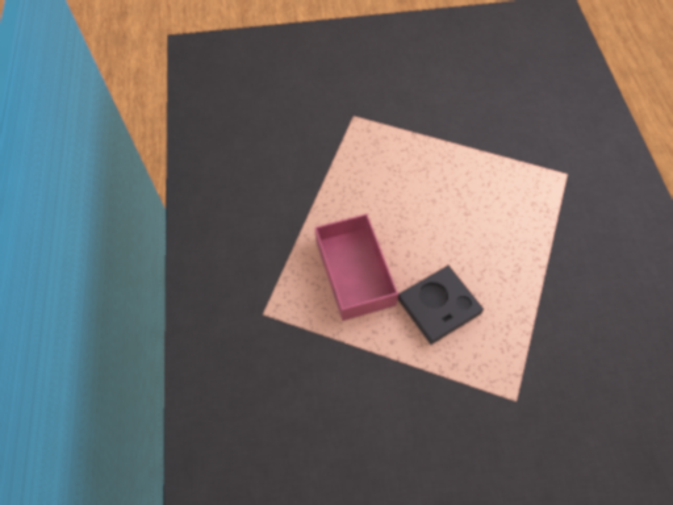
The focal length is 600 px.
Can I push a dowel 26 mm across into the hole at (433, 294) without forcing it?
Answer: yep
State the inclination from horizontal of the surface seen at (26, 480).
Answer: about 90°
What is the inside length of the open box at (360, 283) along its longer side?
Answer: about 124 mm
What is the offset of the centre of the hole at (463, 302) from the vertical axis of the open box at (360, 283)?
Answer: about 152 mm
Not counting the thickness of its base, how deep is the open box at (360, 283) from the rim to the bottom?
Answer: about 36 mm
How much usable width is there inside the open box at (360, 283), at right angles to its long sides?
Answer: about 72 mm
